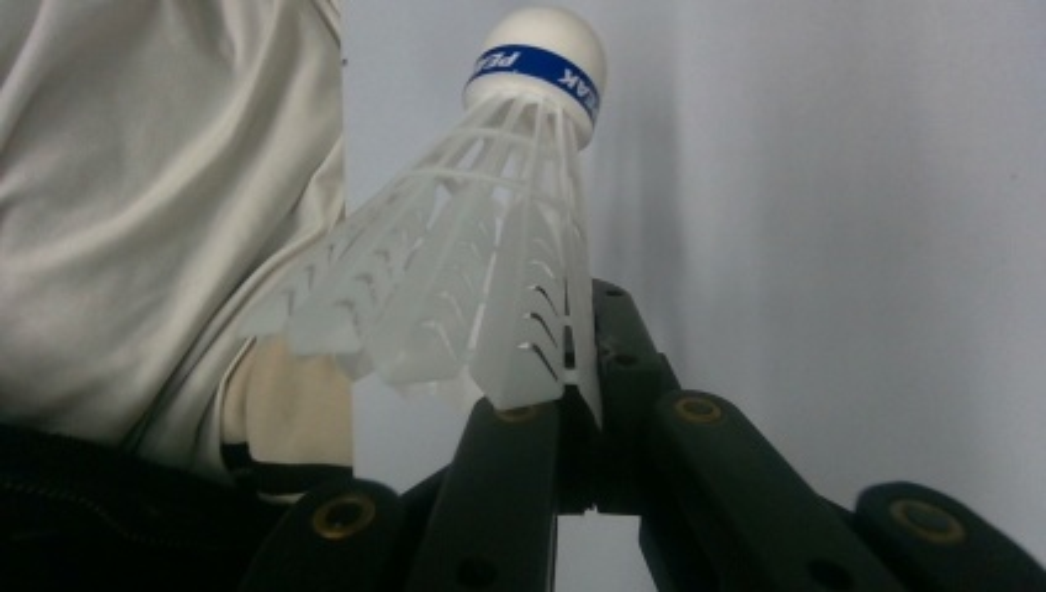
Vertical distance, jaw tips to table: 7 cm
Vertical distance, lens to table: 18 cm
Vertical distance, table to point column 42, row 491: 2 cm
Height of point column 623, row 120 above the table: 0 cm
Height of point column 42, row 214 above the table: 2 cm
